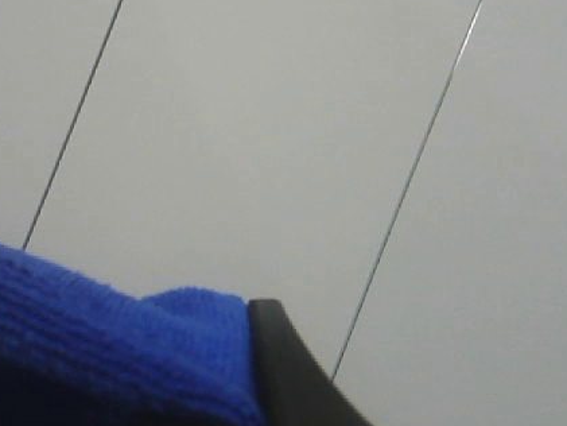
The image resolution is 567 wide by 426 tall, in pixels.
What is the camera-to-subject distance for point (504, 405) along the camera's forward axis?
58.3cm

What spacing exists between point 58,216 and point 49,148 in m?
0.06

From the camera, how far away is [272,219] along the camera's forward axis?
0.55 meters

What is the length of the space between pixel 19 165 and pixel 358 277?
289 mm

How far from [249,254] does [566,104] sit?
0.28m

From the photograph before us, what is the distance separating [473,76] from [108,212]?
0.31m

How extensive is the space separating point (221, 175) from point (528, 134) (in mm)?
248

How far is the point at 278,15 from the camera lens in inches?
20.62

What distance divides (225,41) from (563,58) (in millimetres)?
267

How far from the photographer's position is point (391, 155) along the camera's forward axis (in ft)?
1.81

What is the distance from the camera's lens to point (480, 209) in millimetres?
560

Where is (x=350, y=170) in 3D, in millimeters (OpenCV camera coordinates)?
(55, -35, 551)

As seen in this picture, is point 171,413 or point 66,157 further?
point 66,157

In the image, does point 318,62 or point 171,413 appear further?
point 318,62

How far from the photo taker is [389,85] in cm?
54.1

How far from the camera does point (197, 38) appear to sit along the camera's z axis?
0.52 meters

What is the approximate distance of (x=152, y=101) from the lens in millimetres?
528

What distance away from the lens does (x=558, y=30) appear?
544 mm

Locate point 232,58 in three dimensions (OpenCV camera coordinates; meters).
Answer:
(-0.040, -0.122, 0.526)

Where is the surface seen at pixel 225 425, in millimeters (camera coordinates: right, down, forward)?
(-7, 24, 79)

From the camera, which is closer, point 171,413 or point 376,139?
point 171,413
